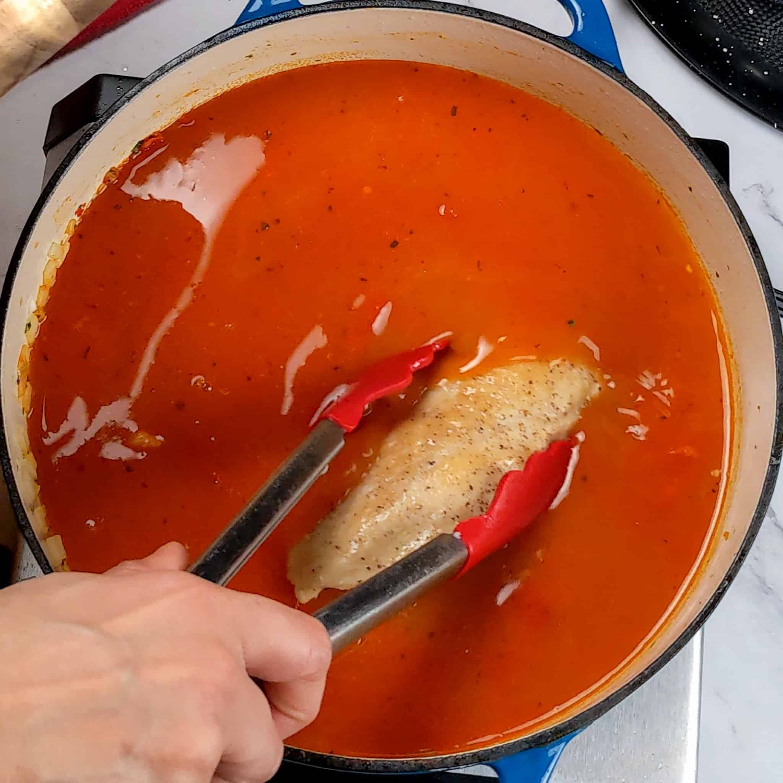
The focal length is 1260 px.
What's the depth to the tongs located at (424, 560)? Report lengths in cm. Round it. 43 centimetres
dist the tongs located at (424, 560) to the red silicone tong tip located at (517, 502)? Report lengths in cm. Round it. 5 centimetres
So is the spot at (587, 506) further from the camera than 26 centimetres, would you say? yes
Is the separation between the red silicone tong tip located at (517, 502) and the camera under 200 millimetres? no
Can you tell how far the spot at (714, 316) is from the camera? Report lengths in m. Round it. 0.50 metres
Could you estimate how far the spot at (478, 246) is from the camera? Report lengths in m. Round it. 0.50 metres
